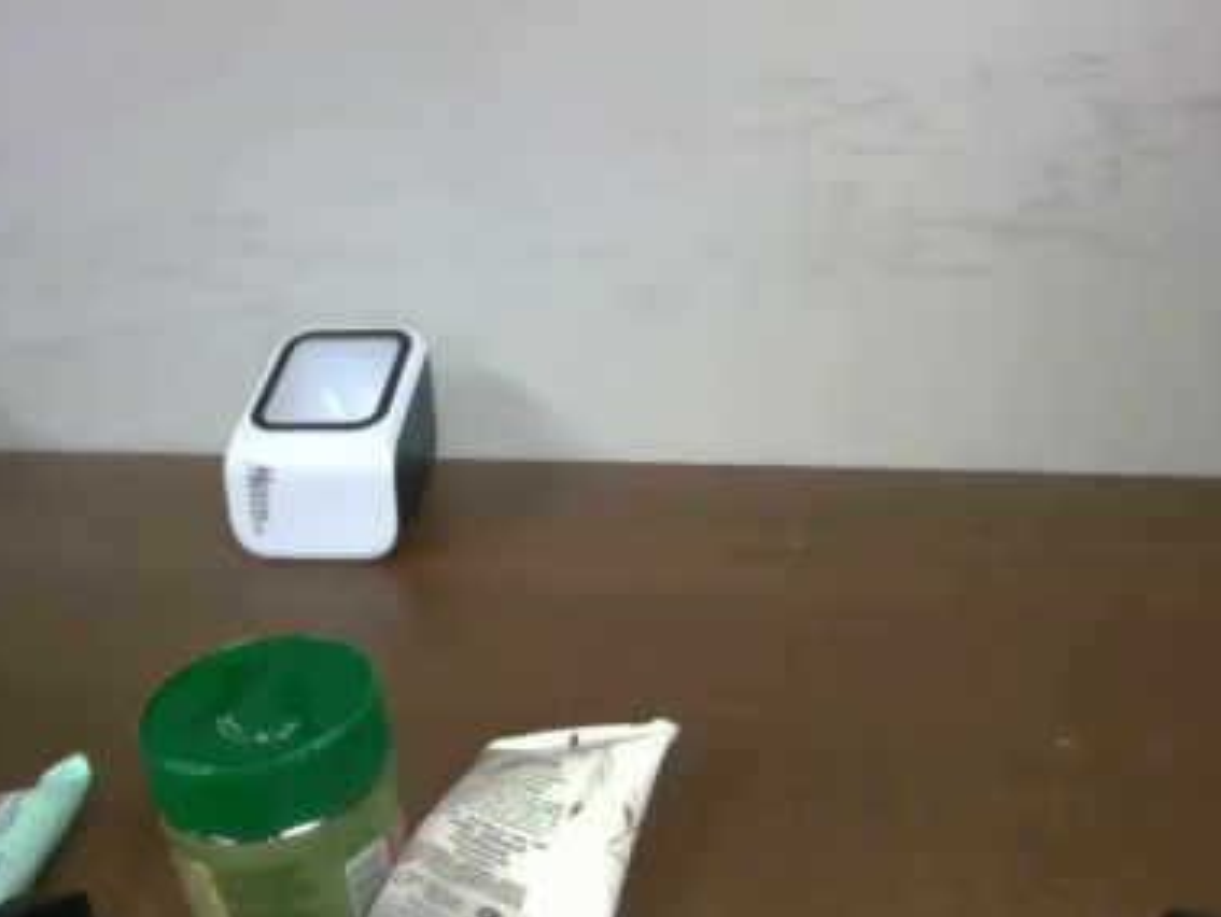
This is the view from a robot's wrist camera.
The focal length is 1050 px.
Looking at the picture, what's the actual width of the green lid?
62 mm
